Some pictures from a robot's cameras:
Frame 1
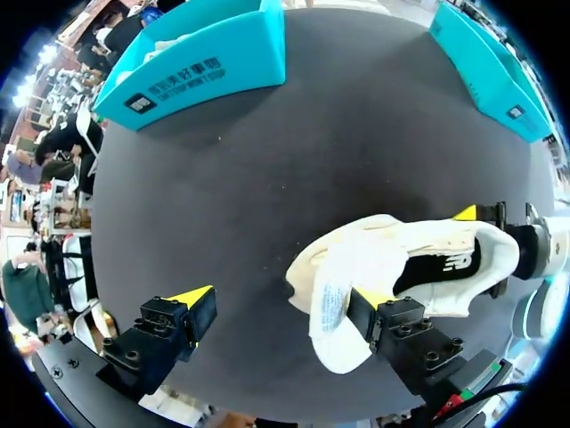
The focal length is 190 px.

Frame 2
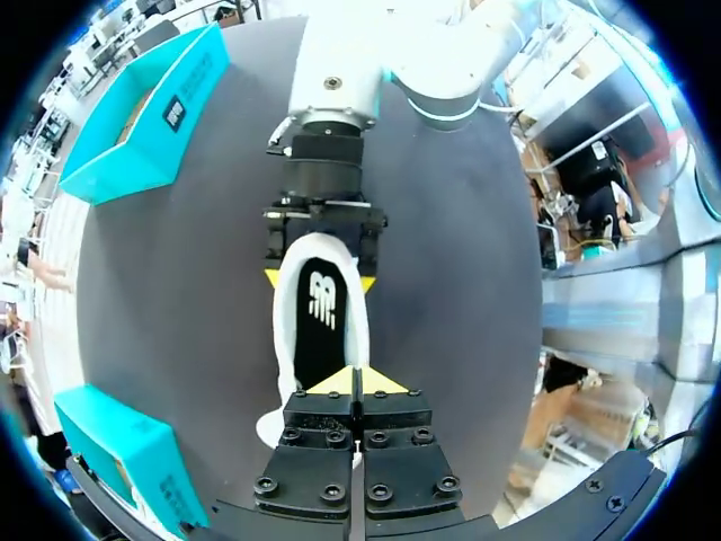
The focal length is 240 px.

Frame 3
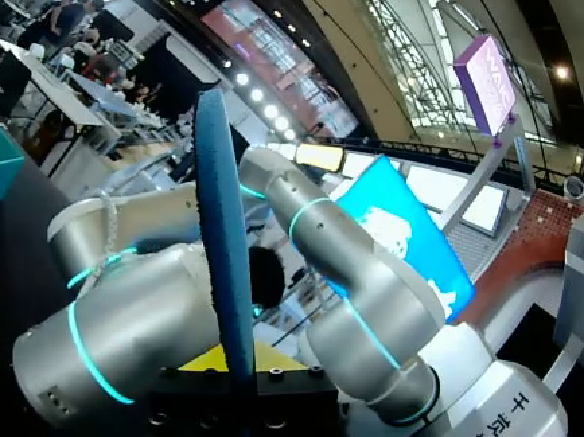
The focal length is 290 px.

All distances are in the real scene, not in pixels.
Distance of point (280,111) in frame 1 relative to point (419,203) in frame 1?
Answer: 23.3 cm
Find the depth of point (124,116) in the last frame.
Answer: 299.8 cm
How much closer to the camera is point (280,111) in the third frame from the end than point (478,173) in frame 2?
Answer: 10.2 cm
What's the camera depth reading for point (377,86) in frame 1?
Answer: 21.8 cm
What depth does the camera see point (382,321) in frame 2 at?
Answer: 30.3 cm
